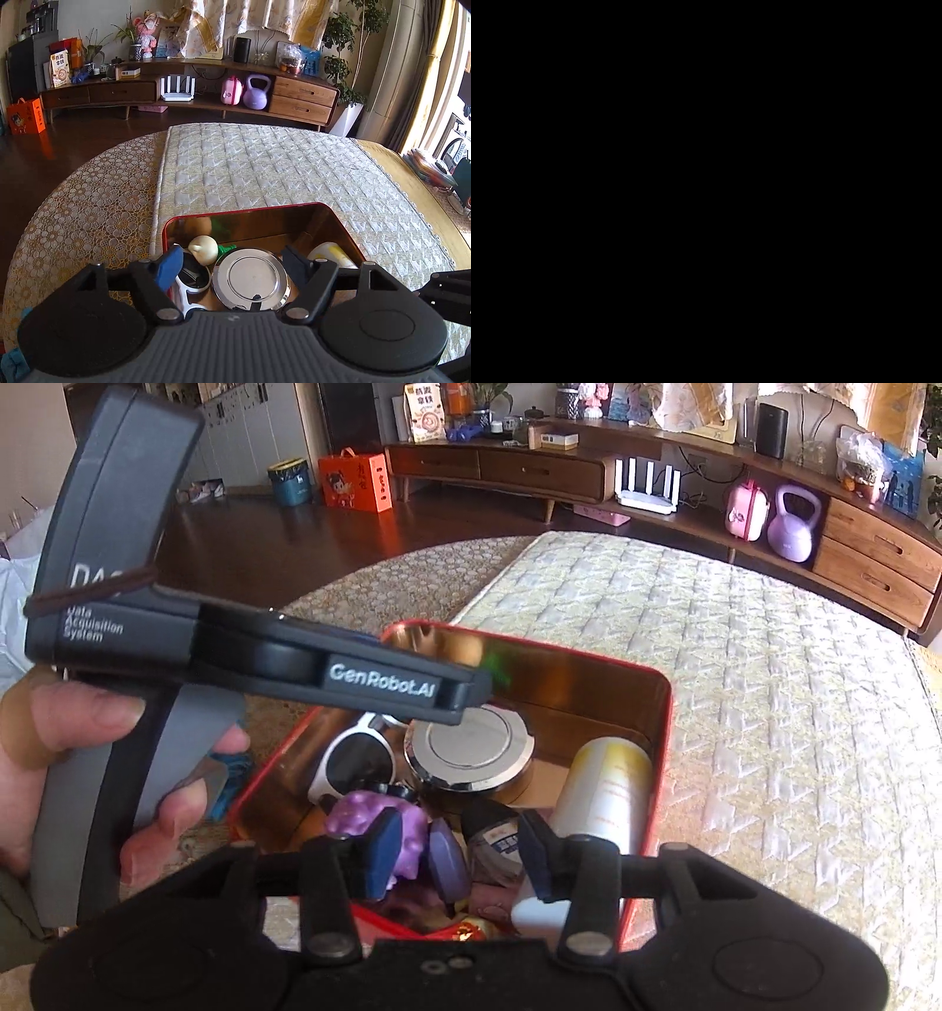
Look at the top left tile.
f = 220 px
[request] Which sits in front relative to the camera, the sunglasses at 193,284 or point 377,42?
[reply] the sunglasses at 193,284
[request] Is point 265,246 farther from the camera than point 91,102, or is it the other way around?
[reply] Farther: point 91,102
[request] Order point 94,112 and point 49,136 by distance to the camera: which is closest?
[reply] That would be point 49,136.
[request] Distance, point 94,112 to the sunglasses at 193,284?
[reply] It's about 6.6 ft.
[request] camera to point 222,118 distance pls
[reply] 5.5 ft, roughly.
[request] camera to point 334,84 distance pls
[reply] The camera is 4.9 ft from point 334,84.
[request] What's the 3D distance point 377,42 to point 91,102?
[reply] My estimate is 7.9 ft.
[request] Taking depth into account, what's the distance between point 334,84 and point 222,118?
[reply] About 3.2 ft apart.
